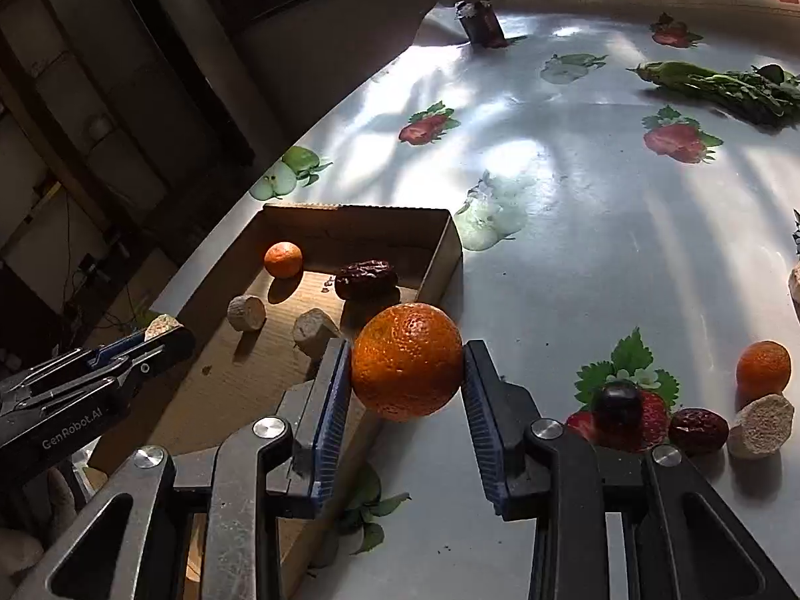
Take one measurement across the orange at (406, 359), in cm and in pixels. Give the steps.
Actual span ~ 3.3 cm
Endpoints: (404, 303), (409, 418)
Span in pixels = sqrt((409 - 404)**2 + (418 - 303)**2) = 115 px
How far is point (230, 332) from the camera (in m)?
0.322
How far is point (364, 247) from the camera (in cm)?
33.0
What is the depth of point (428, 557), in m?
0.157
